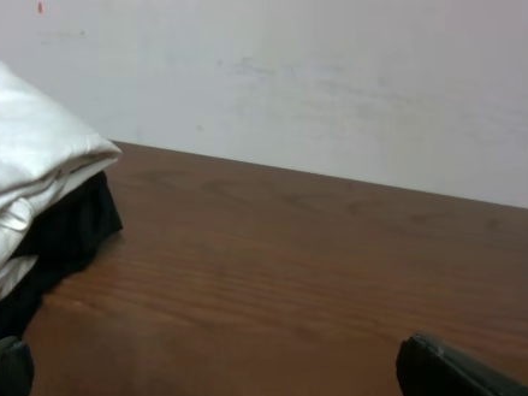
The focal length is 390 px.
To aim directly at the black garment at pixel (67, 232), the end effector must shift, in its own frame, down.
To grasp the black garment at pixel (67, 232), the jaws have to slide left.
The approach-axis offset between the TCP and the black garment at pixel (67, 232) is 20.5 centimetres.
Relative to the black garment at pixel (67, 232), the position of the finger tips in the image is lower.
